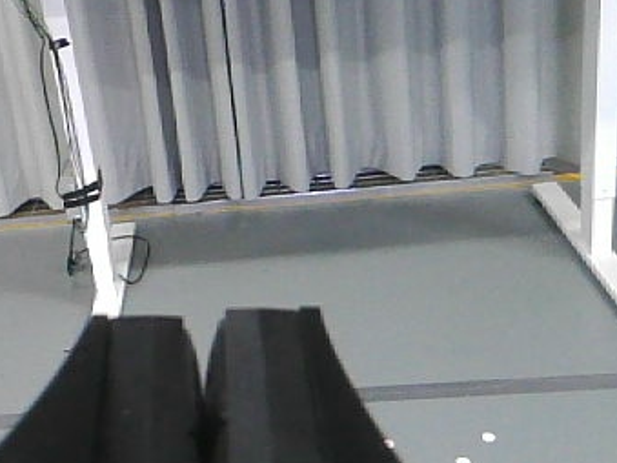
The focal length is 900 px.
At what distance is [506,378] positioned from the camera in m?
1.652

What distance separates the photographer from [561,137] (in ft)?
7.852

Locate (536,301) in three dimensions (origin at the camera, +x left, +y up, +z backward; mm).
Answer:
(-446, -135, -1871)

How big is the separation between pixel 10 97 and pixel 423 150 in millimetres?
1084

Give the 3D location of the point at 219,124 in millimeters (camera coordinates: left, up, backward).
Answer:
(222, 267, -2234)

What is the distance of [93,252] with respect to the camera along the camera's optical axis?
1.857m

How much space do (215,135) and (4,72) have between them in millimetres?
567

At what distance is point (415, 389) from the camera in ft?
5.367

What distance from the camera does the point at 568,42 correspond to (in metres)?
2.260

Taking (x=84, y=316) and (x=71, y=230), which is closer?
(x=84, y=316)

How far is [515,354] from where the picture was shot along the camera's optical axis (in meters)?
1.712

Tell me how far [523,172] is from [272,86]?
0.682m

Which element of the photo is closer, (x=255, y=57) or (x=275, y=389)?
(x=275, y=389)

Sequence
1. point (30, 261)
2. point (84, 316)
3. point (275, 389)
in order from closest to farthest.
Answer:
1. point (275, 389)
2. point (84, 316)
3. point (30, 261)

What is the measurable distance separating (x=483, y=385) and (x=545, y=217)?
0.666 m

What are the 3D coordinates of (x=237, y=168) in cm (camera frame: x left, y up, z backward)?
(18.0, 16.0, -228.5)

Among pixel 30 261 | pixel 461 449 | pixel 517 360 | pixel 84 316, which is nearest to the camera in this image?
pixel 461 449

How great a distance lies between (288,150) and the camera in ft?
7.515

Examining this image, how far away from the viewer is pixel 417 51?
223.3 cm

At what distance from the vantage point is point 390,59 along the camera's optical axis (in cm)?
220.9

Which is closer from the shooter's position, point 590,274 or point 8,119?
point 590,274

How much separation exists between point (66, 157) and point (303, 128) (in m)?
0.631

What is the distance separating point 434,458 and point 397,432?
7.5cm
